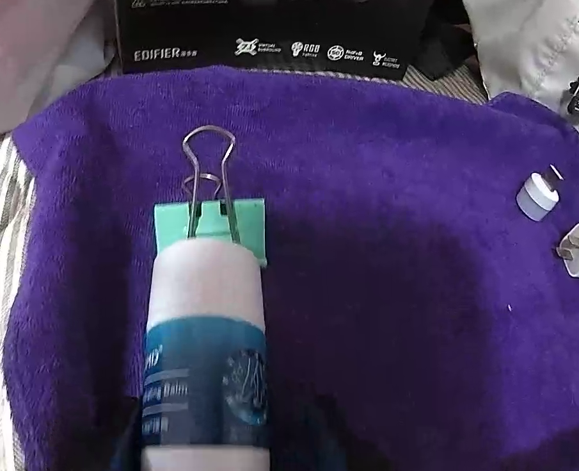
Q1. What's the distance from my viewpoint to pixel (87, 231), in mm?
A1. 127 millimeters

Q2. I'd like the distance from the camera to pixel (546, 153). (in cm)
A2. 23.9 centimeters

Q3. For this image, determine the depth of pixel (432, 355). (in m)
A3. 0.146 meters

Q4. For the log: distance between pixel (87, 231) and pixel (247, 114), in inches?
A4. 3.8 inches

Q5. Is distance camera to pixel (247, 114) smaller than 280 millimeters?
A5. yes

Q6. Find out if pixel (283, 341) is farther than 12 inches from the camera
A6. no

